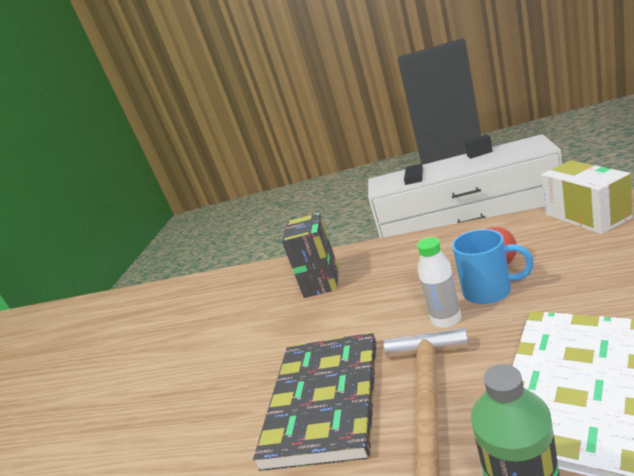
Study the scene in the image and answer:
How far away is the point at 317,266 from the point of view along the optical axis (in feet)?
2.792

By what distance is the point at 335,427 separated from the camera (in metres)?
0.568

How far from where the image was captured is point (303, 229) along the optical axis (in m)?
0.849

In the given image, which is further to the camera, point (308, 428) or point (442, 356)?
point (442, 356)

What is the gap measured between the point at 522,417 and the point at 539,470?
2.04 inches

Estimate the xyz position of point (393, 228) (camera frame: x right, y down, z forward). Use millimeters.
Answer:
(304, -39, 1903)

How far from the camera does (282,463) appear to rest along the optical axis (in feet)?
1.851

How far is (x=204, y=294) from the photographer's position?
1.022 m

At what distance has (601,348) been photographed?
0.549 metres

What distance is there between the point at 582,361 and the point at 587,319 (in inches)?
2.96

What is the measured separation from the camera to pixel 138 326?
98.8cm

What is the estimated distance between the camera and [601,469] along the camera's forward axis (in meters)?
0.430

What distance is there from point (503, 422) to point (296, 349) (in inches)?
15.09

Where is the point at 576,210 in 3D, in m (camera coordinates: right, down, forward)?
(0.438, -0.047, 0.796)

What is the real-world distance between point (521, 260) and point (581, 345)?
232 millimetres

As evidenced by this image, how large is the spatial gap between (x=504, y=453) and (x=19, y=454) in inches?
27.91

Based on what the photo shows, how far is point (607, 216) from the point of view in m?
0.758

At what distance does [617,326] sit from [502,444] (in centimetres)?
29.0

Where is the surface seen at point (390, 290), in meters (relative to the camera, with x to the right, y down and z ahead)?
(0.124, 0.089, 0.818)
